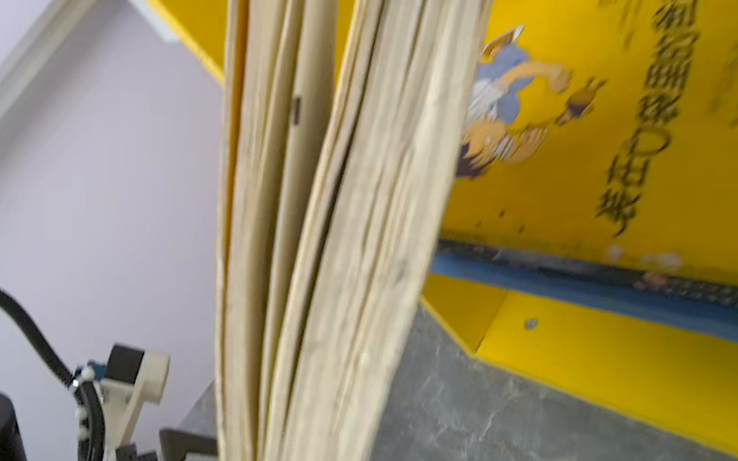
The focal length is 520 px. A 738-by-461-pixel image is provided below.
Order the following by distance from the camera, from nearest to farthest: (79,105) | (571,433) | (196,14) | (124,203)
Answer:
(196,14) < (571,433) < (79,105) < (124,203)

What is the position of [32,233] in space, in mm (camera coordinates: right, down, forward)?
(-380, 1, 534)

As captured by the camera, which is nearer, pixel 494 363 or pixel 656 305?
pixel 656 305

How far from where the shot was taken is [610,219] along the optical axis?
0.225 m

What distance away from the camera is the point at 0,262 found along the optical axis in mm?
519

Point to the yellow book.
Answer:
[298, 246]

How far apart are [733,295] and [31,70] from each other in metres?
0.581

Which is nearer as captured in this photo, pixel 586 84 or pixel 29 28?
pixel 586 84

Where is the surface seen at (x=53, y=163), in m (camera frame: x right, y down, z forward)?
(-0.351, -0.071, 0.536)

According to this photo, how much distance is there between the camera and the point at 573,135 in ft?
0.848

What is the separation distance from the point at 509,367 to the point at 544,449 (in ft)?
0.204

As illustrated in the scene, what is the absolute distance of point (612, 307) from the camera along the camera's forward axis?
254 mm

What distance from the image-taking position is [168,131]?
1.975 feet

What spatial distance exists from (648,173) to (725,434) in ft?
0.583

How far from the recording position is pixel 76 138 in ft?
1.793

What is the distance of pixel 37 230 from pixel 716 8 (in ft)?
1.943

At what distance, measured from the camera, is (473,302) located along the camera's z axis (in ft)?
1.404

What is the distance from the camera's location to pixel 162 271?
624 mm
